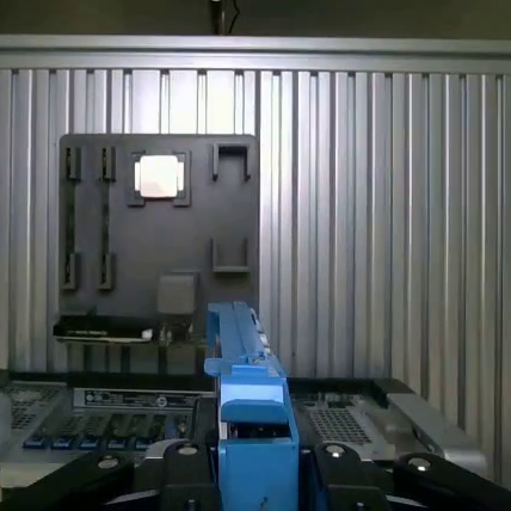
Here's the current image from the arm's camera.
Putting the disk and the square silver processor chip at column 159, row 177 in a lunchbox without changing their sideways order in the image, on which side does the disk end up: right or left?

right

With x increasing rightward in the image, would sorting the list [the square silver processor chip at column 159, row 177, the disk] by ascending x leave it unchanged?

yes

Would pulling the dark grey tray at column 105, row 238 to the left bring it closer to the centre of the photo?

no

